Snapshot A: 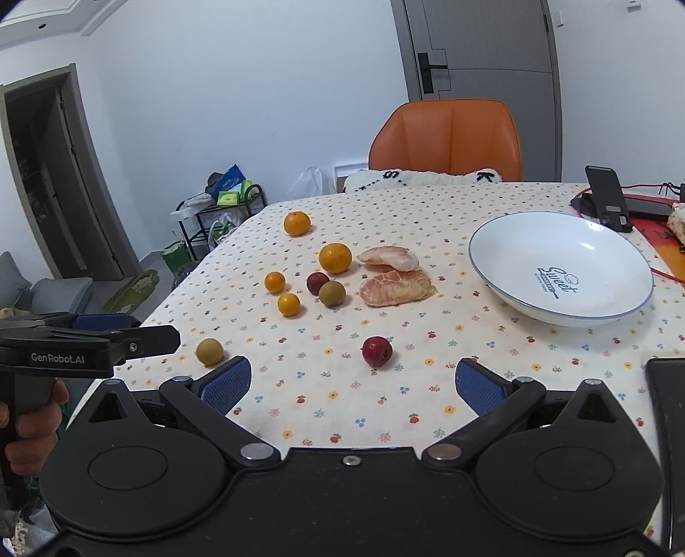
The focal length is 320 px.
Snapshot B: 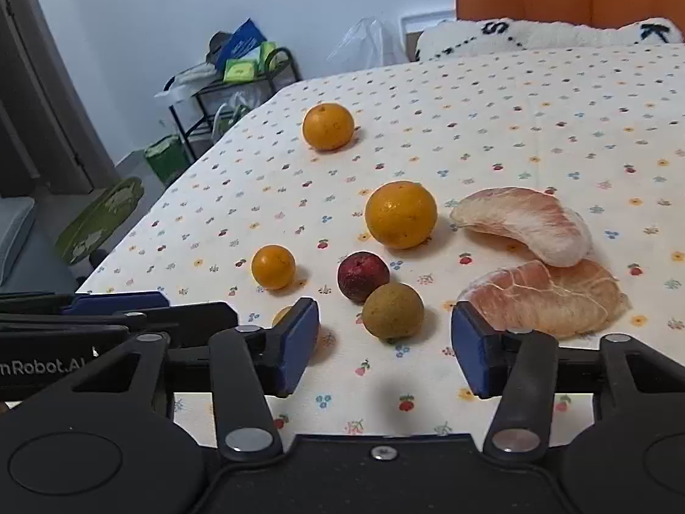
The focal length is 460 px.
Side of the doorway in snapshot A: right.
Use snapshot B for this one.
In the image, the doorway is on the left.
